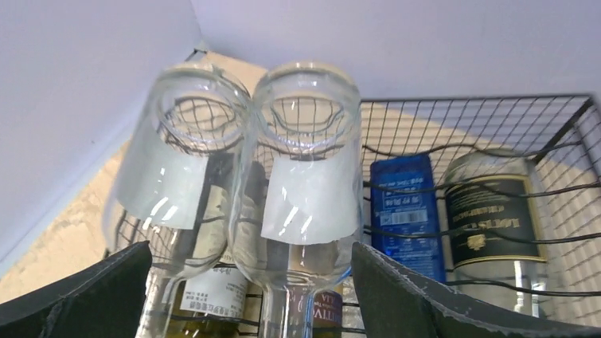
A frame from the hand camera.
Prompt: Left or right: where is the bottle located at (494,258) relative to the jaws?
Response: Right for the bottle located at (494,258).

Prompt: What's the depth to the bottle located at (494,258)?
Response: Its depth is about 27.9 centimeters.

